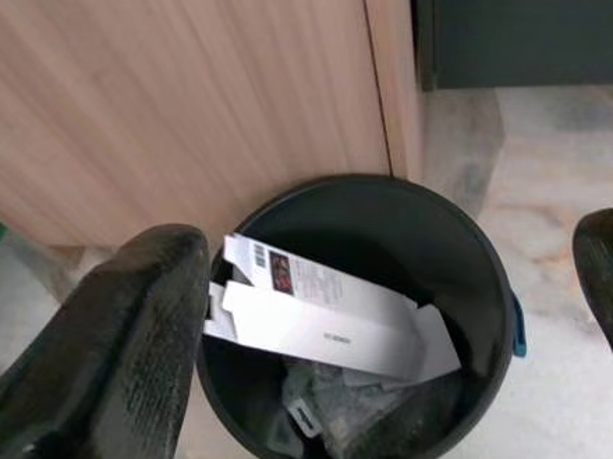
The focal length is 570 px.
<question>Compute the depth of the surface at [273, 456] in camera coordinates. Measure in meters.</question>
<answer>0.454</answer>
<question>Camera-to-surface at [436, 168] range (meters)?</question>
<answer>0.863</answer>
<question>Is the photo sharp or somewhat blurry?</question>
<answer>Somewhat blurry</answer>
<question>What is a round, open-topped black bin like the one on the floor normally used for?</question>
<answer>It is normally used for holding rubbish.</answer>
<question>For this image, is the surface at [590, 441] less than 1m away from the camera?</question>
<answer>yes</answer>
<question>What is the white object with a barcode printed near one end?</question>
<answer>It is an empty cardboard box.</answer>
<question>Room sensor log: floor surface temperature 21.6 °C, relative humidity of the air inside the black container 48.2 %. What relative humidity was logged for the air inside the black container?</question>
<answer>The logged relative humidity inside the black container was 48.2 %.</answer>
<question>Depth comparison between the bin at [498, 305] and the carton at [323, 321]: which is farther?</question>
<answer>carton</answer>
